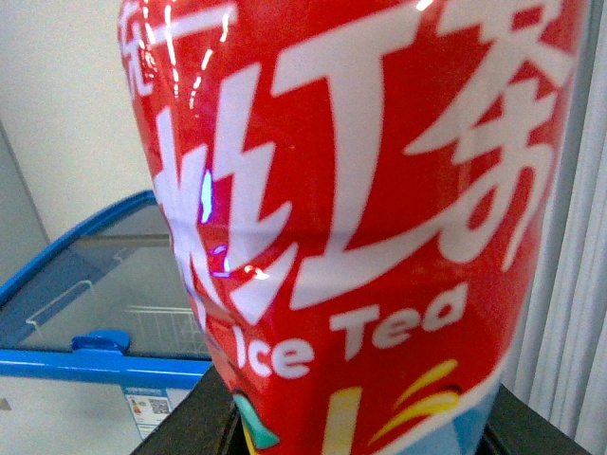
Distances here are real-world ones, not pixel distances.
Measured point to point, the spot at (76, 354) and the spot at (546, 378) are 681 millimeters apart.
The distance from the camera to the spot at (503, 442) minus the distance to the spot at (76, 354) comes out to -486 millimeters.
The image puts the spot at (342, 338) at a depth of 55 millimeters.
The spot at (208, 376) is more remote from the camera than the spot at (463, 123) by 23 millimeters.
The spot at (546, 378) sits 536 millimeters from the camera.
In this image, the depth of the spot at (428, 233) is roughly 53 millimeters.
